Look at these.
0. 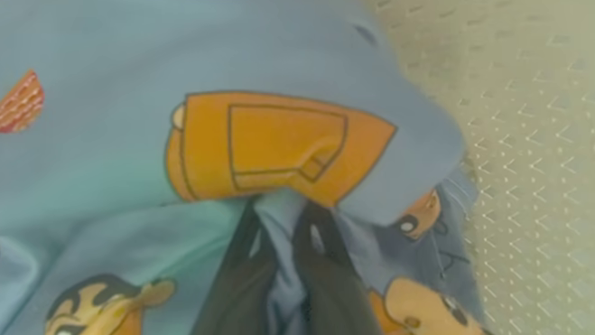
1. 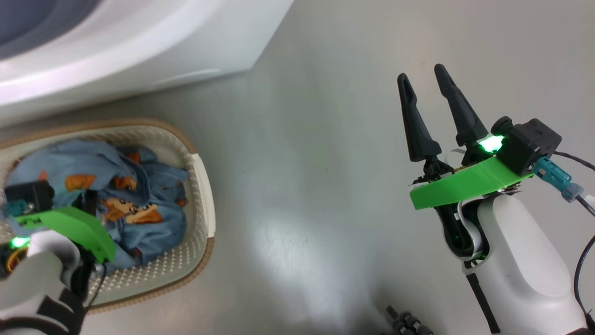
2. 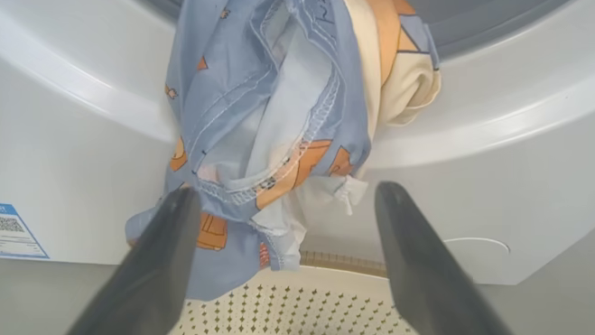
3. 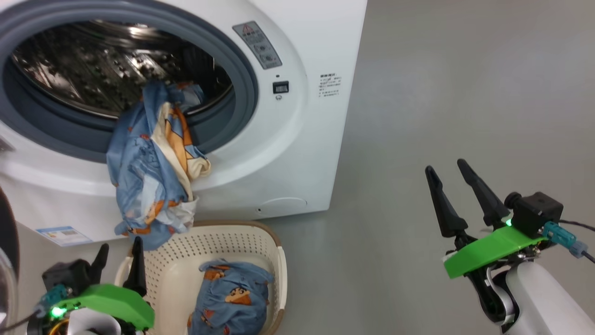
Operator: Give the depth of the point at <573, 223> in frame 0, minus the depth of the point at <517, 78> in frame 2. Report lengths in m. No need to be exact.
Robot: -0.09 m
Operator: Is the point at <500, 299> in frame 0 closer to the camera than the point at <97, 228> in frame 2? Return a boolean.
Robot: true
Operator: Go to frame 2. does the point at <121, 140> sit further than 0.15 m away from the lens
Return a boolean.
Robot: true
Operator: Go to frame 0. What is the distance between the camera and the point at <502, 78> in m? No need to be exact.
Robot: 0.16 m
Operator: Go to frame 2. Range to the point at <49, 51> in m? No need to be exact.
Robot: 0.25 m
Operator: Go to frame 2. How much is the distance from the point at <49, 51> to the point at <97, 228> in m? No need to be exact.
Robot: 0.20 m
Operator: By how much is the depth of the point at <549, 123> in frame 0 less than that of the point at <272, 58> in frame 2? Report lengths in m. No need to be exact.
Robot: 0.04 m
